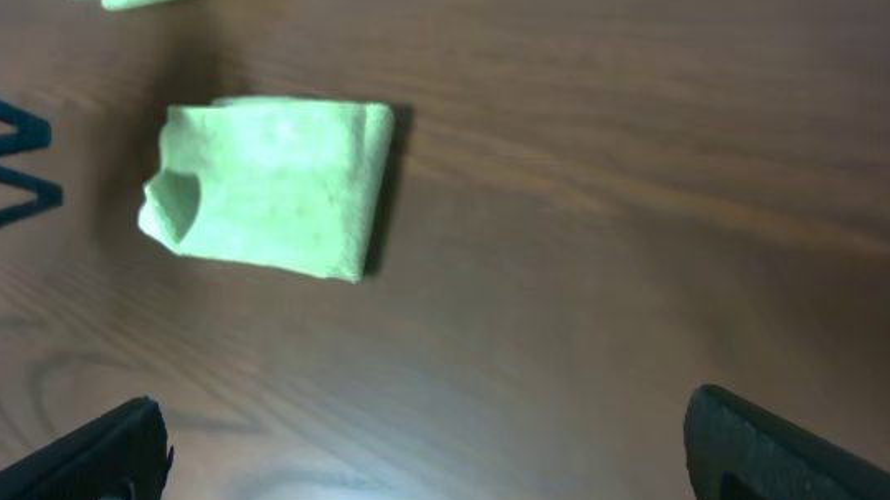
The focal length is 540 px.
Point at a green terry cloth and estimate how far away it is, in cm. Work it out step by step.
Location: (261, 192)
Endpoints: (251, 262), (277, 98)
Apparent size = sqrt((277 - 251)^2 + (262 - 98)^2) = 166 px
Real size: about 11.2 cm
Distance from the camera = focal length * real size / apparent size = 540 * 11.2 / 166 = 36.4 cm
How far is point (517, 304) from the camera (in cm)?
29.6
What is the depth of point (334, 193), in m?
0.33
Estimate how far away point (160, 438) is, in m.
0.10
